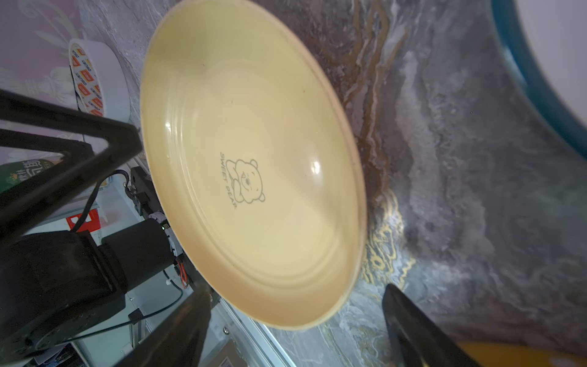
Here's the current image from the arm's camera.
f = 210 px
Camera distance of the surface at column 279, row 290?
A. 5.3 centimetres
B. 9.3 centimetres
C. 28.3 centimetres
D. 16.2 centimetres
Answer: D.
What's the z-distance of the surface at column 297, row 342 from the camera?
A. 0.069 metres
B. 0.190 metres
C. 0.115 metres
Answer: B.
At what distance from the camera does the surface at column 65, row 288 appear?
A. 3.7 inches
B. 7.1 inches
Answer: B.
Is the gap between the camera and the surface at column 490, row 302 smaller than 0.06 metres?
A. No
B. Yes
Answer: A.
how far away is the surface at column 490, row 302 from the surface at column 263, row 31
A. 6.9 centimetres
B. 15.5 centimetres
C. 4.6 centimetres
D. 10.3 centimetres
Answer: B.
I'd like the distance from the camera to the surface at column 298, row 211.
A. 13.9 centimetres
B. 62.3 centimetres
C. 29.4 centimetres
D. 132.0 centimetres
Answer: A.
